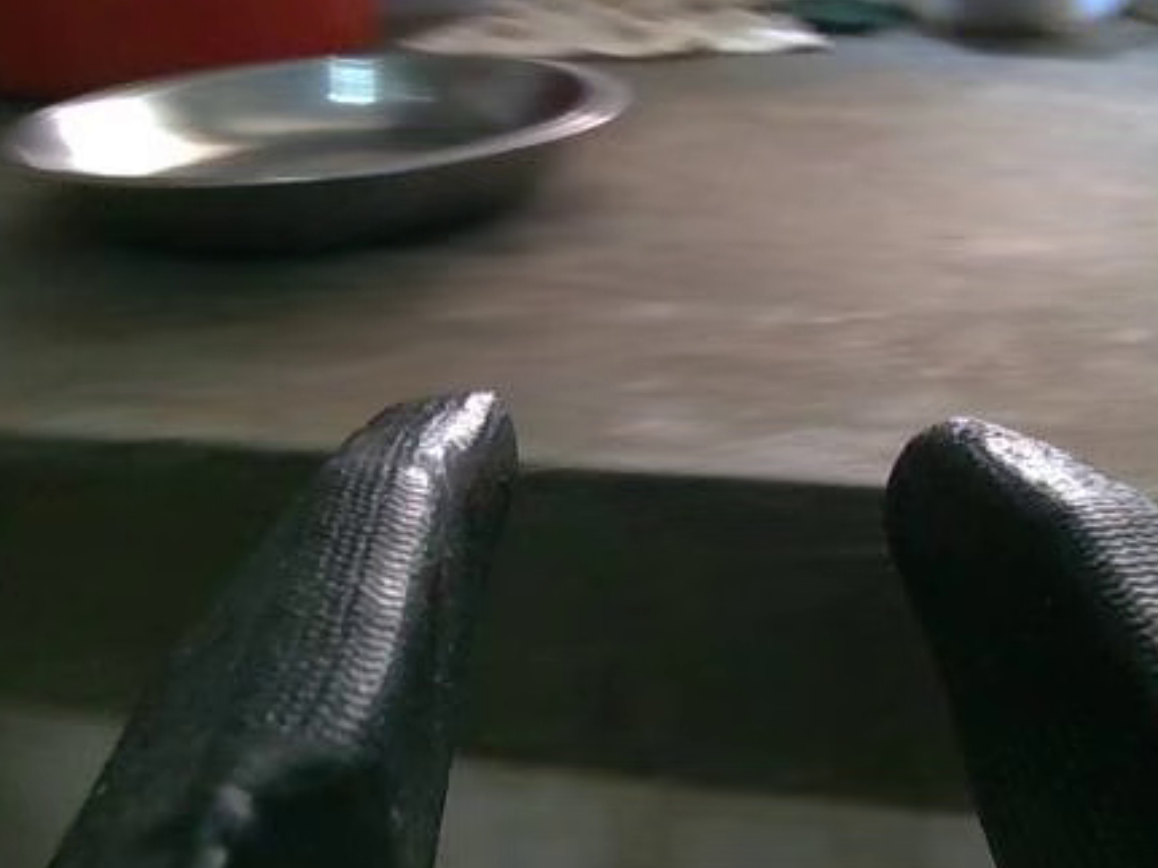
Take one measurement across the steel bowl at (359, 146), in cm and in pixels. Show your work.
Real size: about 16.0 cm
Edge pixels: (48, 186), (613, 115)
Size in the image = sqrt((613 - 48)^2 + (186 - 115)^2) = 569 px
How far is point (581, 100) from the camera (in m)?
0.372
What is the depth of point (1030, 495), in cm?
8.1
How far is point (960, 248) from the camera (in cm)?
29.3
